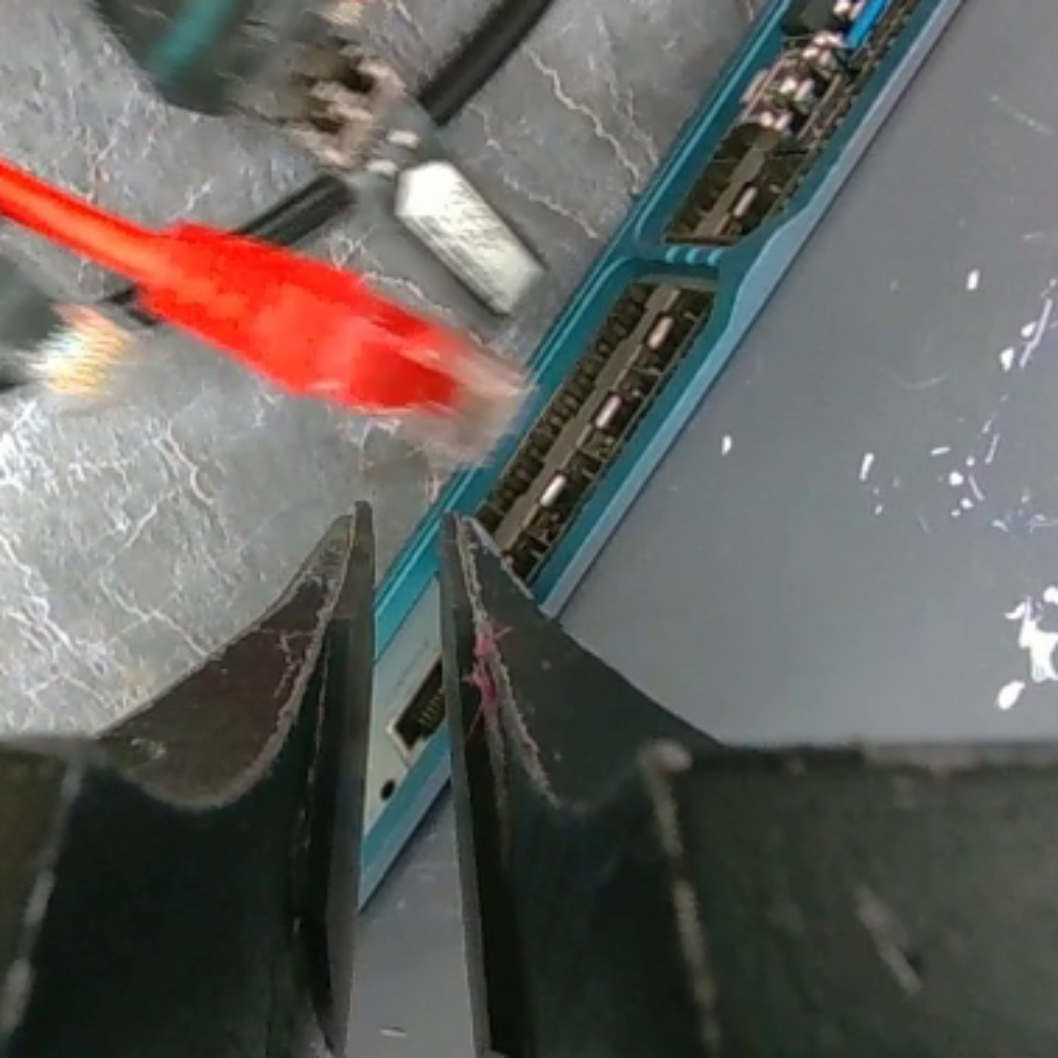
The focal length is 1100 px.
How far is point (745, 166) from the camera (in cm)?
16.1
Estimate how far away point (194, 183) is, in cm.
16.2
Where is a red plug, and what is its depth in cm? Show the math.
Pixel: (295, 317)
Edge pixels: (155, 250), (508, 426)
Apparent span = sqrt((508 - 155)^2 + (426 - 250)^2) = 394 px
True span ≈ 4.6 cm
Depth = focal length * true span / apparent span = 1100 * 4.6 / 394 = 12.8 cm
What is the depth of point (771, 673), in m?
0.157
